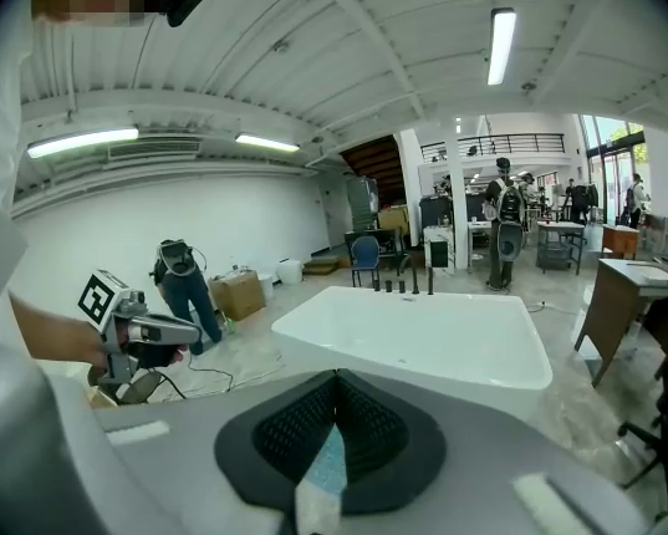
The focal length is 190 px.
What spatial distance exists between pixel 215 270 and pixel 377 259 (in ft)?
9.57

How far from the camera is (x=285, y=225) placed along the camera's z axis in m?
4.57

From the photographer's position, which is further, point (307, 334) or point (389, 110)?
point (389, 110)

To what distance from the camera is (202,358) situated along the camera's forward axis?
188.6 centimetres

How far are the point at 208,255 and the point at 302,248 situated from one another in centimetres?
241.9

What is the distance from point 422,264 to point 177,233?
449.7 cm

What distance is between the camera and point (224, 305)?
285.4 centimetres

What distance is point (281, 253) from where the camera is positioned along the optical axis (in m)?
4.48

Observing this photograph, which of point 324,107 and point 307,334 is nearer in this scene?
point 307,334

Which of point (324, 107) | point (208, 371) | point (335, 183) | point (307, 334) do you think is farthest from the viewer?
point (335, 183)

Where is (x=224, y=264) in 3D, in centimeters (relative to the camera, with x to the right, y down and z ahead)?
(-211.0, -7.9, 336.8)

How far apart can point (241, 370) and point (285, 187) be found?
13.906ft

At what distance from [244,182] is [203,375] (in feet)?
11.99

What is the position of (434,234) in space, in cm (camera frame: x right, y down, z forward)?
(158.7, -53.7, 275.8)

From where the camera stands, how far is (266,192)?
413.4 centimetres

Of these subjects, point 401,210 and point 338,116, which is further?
point 401,210

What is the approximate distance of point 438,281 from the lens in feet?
9.01

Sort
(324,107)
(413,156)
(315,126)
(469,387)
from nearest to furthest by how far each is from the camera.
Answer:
(469,387)
(324,107)
(315,126)
(413,156)

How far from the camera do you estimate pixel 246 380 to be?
1476mm

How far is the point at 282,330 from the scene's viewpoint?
1195 millimetres

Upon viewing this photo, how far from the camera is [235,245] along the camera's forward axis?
3.57 meters

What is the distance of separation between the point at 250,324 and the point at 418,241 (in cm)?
349.1

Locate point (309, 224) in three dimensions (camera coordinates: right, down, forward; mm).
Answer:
(-697, -1206, 5221)
